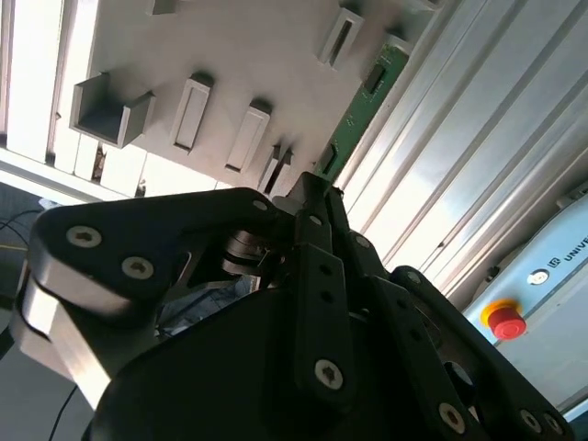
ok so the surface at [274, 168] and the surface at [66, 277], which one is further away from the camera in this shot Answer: the surface at [274, 168]
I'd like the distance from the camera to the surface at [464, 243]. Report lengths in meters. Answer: 0.349 m
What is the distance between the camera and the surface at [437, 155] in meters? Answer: 0.302 m
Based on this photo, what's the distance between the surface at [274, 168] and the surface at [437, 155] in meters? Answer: 0.137 m
